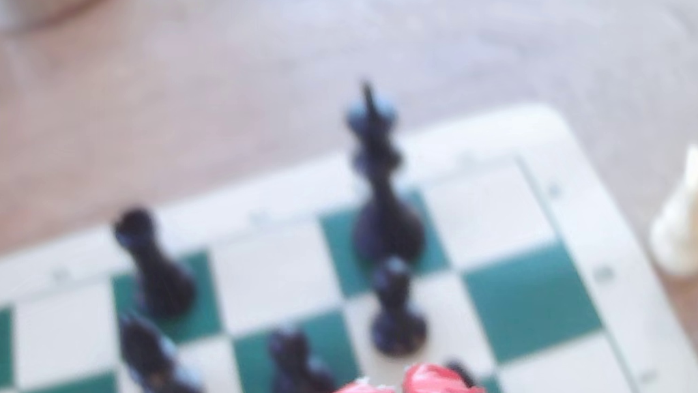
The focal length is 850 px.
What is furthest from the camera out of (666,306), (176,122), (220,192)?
(176,122)

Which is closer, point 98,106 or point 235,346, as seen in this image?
point 235,346

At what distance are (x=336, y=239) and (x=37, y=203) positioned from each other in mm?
122

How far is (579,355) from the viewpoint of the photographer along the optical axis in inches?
9.30

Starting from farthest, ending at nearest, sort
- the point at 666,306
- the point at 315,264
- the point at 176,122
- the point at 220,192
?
1. the point at 176,122
2. the point at 220,192
3. the point at 315,264
4. the point at 666,306

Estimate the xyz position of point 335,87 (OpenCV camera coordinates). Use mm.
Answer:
(-5, -43, 333)

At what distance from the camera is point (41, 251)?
0.29 m

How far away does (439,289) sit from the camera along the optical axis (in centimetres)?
26.1

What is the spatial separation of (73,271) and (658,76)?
0.24 metres

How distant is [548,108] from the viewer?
309mm

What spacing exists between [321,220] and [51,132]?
0.13m

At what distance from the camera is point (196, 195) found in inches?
11.88

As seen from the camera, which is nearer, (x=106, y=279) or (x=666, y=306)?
(x=666, y=306)

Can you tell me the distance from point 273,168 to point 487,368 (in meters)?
0.11

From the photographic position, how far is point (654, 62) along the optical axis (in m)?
0.32

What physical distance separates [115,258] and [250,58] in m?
0.11

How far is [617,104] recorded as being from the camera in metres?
0.31

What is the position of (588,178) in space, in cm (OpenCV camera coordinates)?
(8.3, -0.7, 28.3)

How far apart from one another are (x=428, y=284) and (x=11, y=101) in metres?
0.22

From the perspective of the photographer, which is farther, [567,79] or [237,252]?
[567,79]

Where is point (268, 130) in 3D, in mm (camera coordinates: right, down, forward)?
(-31, -25, 321)

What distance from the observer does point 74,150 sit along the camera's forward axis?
1.083 ft

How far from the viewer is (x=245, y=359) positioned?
252mm
